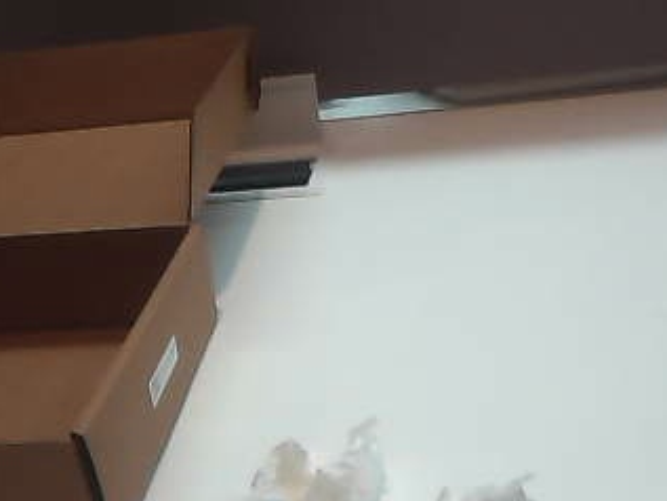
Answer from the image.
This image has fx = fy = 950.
As far as I can tell, point [129, 438] is 38.4 cm from the camera.
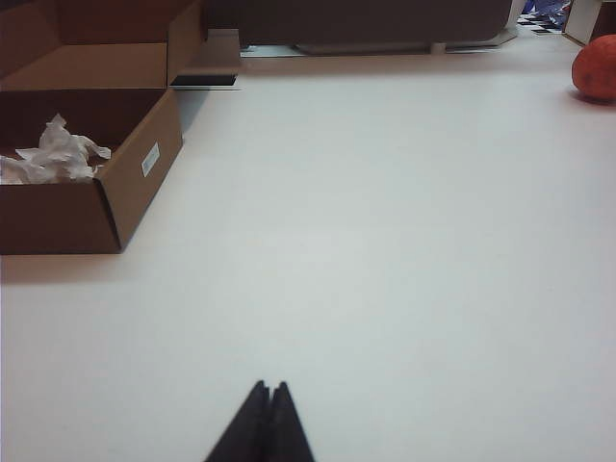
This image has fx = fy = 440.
As far as I can tell, point [491, 247] is 32.3 cm from the camera.
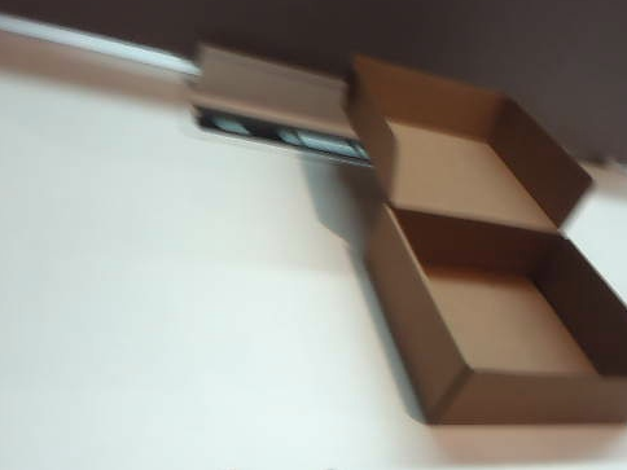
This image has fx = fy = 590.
As far as I can tell, point [196, 135] is 62.4 cm from the camera.
